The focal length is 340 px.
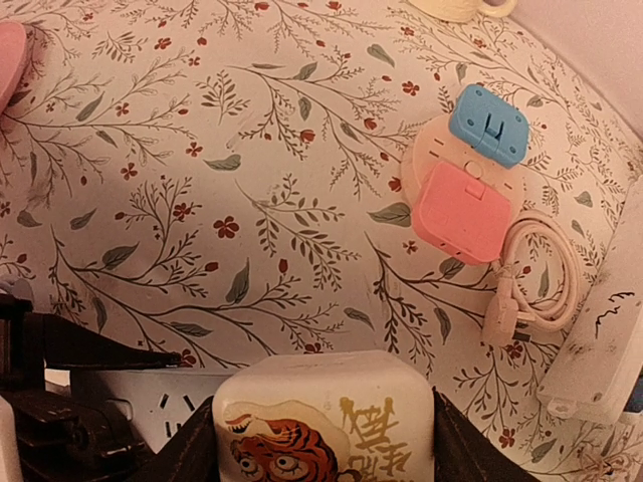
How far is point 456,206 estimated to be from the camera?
208mm

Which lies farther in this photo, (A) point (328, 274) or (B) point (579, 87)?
(B) point (579, 87)

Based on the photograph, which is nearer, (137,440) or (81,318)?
(137,440)

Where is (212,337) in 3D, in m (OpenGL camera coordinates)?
(-0.073, -0.066, -0.214)

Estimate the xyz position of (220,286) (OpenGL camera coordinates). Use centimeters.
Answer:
(-6.9, -3.2, -22.3)

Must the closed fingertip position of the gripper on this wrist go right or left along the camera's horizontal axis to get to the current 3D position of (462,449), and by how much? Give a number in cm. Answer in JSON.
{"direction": "right", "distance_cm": 3.1}

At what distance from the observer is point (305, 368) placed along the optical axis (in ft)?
0.28

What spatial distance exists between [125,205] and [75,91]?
0.14 metres

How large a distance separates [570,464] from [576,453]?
12 mm

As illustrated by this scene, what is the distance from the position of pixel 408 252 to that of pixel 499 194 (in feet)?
0.26

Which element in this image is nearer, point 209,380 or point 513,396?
point 209,380

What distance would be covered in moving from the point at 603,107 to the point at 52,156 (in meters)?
0.63

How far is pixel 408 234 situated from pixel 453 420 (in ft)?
0.60

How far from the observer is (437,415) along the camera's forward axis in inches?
3.13

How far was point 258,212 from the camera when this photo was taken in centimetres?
23.8

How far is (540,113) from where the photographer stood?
0.993 ft

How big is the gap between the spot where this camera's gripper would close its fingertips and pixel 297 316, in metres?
0.13

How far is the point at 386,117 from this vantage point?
270mm

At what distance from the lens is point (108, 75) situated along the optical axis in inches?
9.81

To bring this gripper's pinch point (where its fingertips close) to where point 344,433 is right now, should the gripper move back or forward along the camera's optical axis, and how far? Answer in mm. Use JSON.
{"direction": "back", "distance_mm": 22}

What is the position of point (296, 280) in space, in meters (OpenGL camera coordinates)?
(-0.017, -0.028, -0.230)

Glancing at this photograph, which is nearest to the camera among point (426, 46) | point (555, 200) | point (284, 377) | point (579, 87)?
point (284, 377)

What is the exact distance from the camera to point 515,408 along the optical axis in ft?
0.74

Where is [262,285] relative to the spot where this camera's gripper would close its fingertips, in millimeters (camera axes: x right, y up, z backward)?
(-42, 21, -133)

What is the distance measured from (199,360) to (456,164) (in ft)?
0.75

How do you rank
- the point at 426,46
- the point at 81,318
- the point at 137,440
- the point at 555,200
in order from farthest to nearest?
the point at 426,46 > the point at 555,200 > the point at 81,318 > the point at 137,440

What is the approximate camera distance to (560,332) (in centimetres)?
24.8
